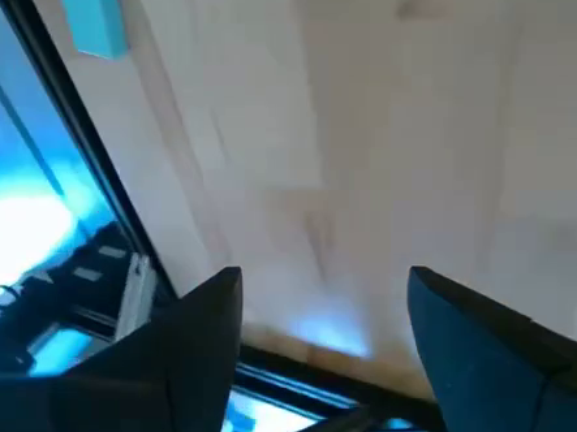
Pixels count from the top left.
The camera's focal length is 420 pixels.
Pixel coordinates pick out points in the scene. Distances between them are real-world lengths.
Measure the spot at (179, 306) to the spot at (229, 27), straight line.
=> Around 18.0cm.
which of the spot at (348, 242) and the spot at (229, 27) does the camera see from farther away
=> The spot at (348, 242) is the farther one.
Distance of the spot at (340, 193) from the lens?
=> Around 25.4cm.
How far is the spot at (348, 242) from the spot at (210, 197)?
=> 10.7cm or so.
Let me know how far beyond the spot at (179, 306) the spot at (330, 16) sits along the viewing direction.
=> 11.4cm more distance.
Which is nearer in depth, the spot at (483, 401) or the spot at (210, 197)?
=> That would be the spot at (483, 401).
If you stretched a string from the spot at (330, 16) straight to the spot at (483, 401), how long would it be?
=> roughly 17.3cm
